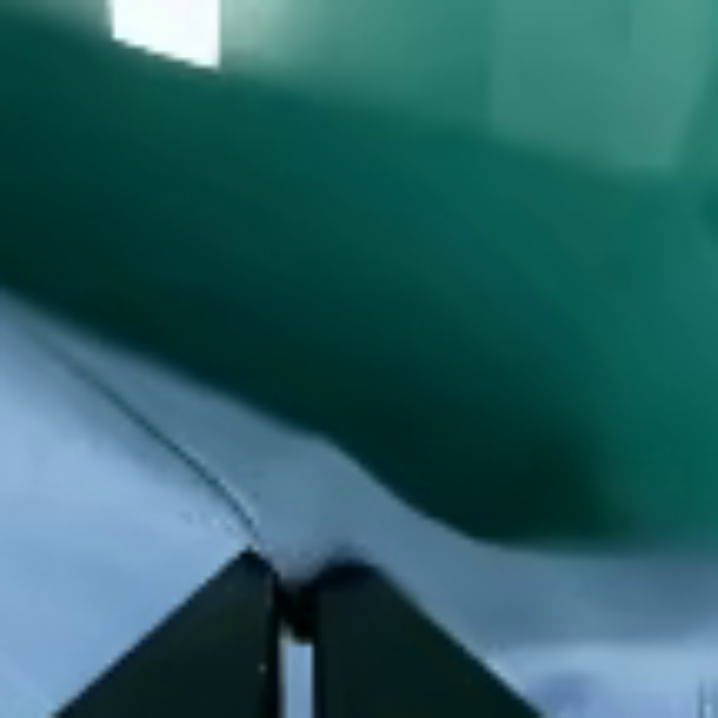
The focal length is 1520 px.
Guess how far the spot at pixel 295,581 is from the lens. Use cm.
15.5

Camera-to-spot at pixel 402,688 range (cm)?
12.7

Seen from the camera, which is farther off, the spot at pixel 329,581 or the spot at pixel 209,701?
spot at pixel 329,581

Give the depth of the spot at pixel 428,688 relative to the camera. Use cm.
12.7

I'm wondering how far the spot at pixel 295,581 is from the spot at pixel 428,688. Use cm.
3.1

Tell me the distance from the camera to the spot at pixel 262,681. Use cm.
13.4

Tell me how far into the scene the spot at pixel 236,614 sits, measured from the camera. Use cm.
14.2

